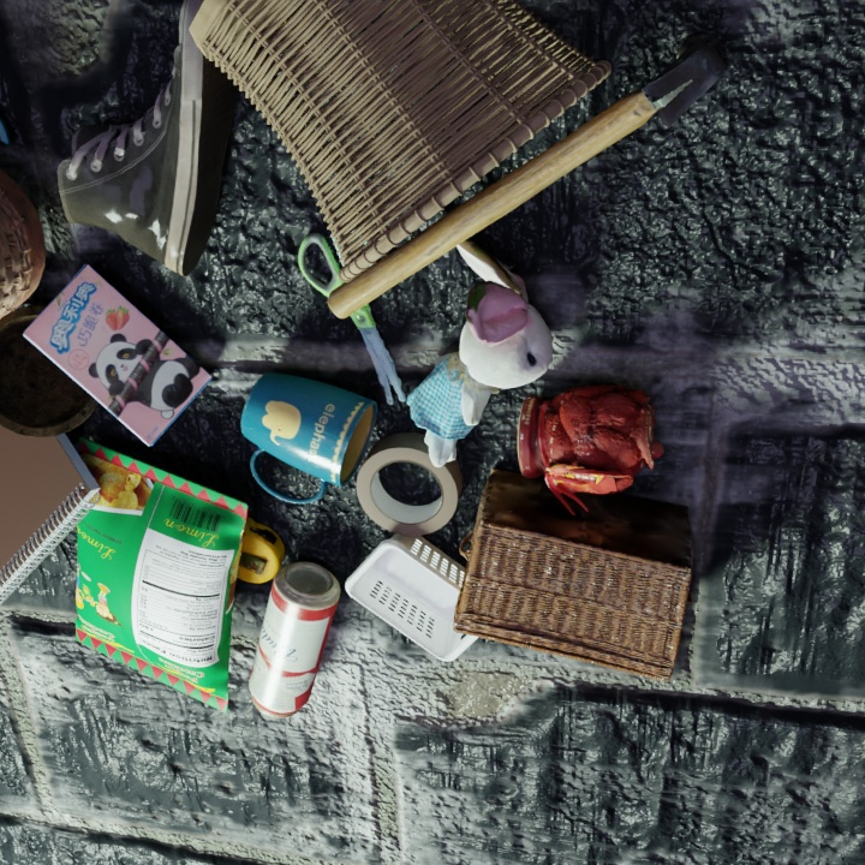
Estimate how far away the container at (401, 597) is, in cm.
105.2
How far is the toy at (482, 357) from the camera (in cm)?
90.6
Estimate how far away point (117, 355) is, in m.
0.99
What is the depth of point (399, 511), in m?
1.00
